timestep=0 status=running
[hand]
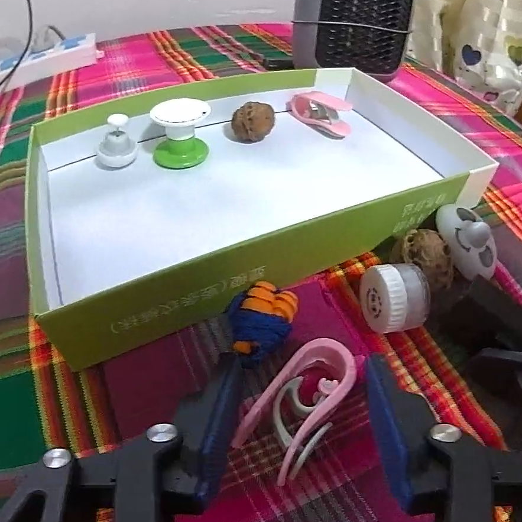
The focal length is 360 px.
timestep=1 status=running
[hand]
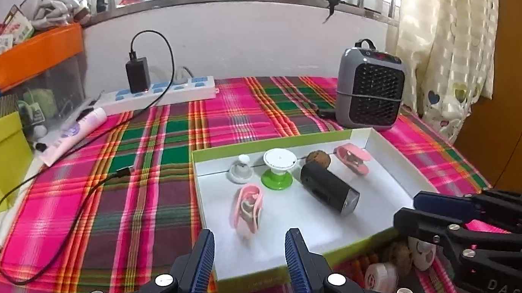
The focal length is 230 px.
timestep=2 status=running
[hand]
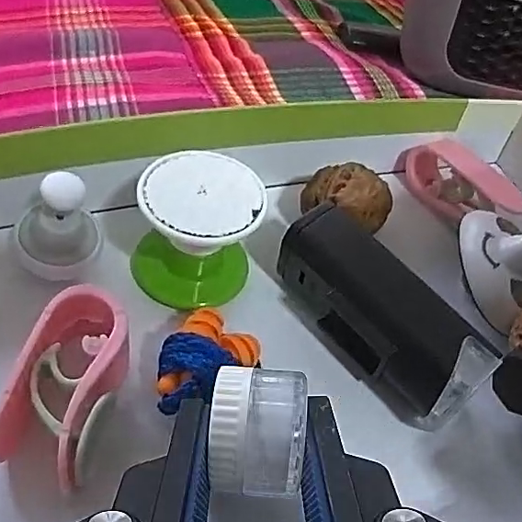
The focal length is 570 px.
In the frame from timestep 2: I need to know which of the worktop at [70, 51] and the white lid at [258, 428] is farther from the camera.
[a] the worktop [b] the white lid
[a] the worktop
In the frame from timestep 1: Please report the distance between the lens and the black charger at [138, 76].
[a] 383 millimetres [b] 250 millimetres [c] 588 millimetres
[a] 383 millimetres
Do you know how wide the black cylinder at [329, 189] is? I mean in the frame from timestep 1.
30 millimetres.
